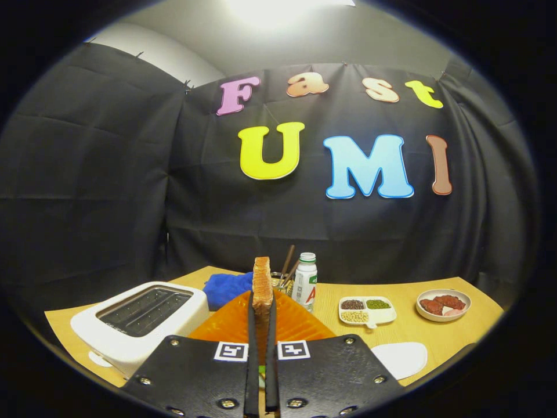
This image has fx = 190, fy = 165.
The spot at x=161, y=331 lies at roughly 12.5 cm from the camera.
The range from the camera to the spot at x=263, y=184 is 81.6 cm.
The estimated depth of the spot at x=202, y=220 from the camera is 89.4 cm.
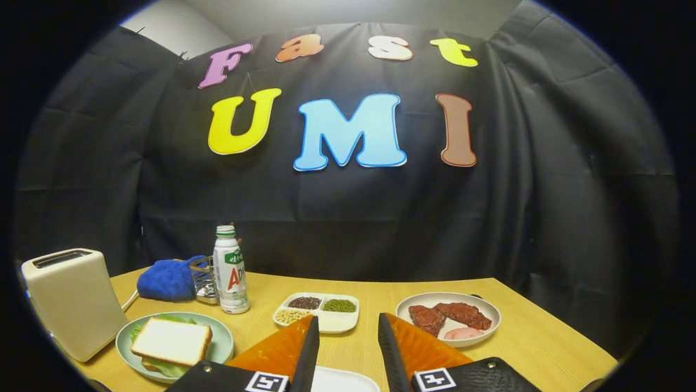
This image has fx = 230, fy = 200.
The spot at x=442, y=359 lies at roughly 7.0 cm from the camera.
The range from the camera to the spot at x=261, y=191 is 72.8 cm.
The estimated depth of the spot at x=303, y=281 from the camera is 57.9 cm.
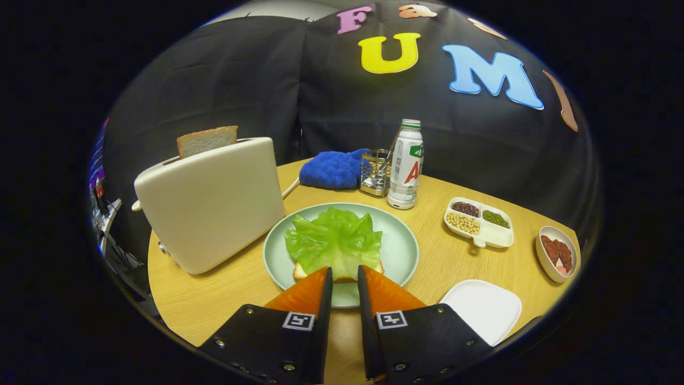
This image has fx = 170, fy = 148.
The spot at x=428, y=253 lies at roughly 23.0 cm from the camera.
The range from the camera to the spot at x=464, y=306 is 12.9 cm.
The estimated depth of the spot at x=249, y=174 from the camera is 20.5 cm.
